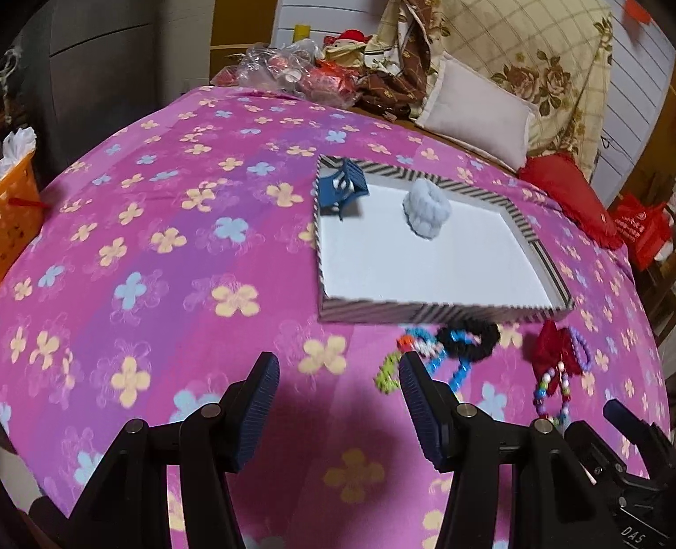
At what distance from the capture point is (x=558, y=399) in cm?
20.4

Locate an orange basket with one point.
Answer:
(6,220)

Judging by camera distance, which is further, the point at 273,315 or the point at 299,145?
the point at 299,145

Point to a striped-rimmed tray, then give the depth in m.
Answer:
(428, 309), 0.211 m

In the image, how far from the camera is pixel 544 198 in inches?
19.76

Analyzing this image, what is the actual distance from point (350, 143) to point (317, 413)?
0.46m

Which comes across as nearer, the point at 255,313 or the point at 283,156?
the point at 255,313

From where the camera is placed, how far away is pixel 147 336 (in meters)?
0.18

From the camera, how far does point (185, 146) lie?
1.270 ft

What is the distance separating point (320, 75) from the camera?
694 millimetres

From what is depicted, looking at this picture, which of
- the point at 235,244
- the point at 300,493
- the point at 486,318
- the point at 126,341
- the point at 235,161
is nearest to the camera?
the point at 300,493

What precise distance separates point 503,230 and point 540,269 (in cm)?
9.1

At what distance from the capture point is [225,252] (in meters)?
0.25

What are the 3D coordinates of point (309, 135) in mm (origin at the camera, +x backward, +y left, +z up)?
(-469, 55, 265)

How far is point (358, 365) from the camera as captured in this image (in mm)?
204

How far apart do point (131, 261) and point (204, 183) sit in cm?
14.9

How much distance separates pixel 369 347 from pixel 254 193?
9.01 inches

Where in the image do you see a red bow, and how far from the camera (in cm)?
(553, 349), 21.7 cm

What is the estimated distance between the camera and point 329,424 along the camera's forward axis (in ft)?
0.56

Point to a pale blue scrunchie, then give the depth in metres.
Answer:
[426, 208], 0.291 metres

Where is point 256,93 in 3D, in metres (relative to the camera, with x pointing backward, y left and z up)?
(-0.610, 0.223, 0.500)
